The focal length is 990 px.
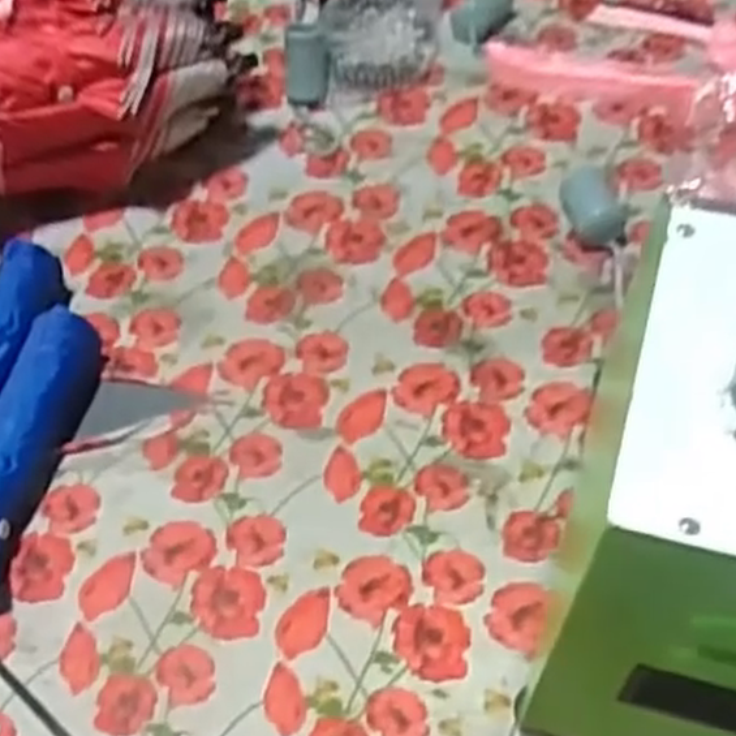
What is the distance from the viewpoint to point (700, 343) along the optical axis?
0.454 meters

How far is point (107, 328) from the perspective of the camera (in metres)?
0.775

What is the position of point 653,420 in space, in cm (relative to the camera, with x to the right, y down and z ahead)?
(11.6, 2.4, 42.5)

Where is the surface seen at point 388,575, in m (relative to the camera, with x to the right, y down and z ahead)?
(0.014, 0.137, 0.643)

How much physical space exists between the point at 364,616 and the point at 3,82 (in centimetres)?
48.0

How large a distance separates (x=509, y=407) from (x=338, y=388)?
0.412 feet

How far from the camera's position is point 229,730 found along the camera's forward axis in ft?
1.850

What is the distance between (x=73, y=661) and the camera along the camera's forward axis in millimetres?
590

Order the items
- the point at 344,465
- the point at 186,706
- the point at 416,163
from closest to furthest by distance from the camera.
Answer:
the point at 186,706 < the point at 344,465 < the point at 416,163

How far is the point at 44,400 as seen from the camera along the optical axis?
69.7 centimetres

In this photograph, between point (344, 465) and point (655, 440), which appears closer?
point (655, 440)

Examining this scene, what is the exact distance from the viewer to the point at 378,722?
0.573 metres

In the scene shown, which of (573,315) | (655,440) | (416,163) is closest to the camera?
(655,440)

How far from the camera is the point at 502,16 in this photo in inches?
40.19

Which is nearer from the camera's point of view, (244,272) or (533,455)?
(533,455)

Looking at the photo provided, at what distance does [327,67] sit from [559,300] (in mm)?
309

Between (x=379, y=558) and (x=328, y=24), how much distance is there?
21.83 inches

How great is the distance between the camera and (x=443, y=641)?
0.609 metres

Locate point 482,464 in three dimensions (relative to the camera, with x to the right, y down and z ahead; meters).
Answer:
(0.079, 0.070, 0.707)

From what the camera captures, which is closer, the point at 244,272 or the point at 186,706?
the point at 186,706

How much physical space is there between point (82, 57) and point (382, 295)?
0.287 meters

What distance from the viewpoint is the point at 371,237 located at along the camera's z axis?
0.853 meters

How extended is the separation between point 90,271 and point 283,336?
6.97 inches
